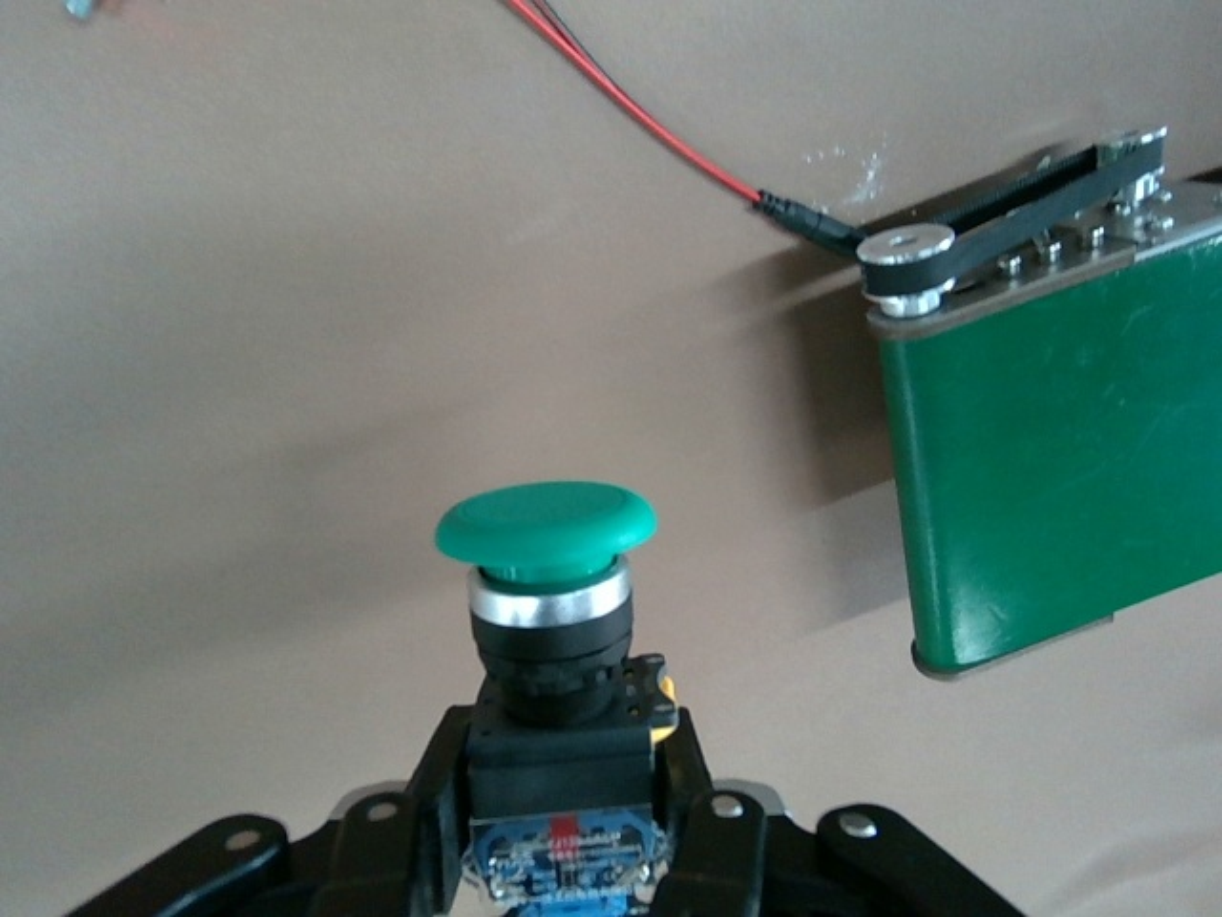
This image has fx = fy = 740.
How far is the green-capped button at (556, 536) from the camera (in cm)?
13.1
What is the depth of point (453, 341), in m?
0.268
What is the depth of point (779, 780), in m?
0.416
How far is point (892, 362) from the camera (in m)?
0.237
